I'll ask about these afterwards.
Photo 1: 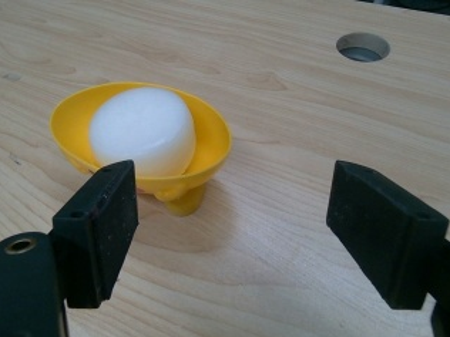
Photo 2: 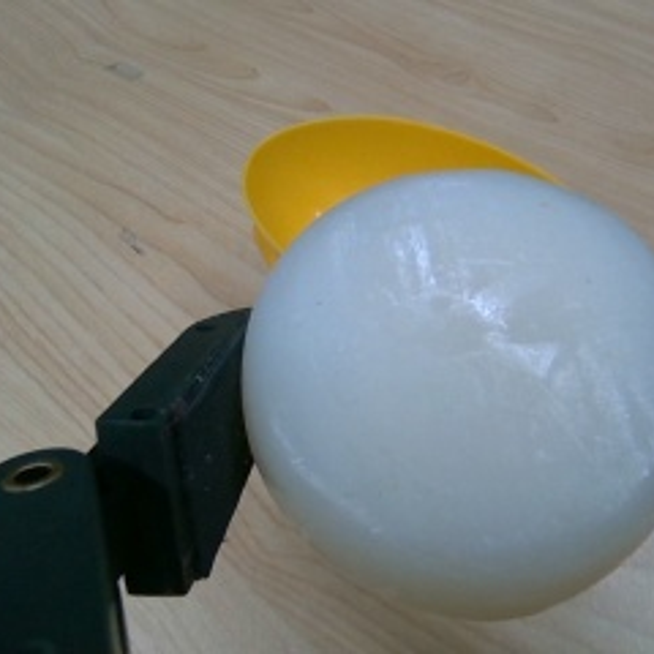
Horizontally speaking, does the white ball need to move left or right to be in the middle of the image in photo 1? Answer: right
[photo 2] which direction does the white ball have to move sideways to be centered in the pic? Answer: left
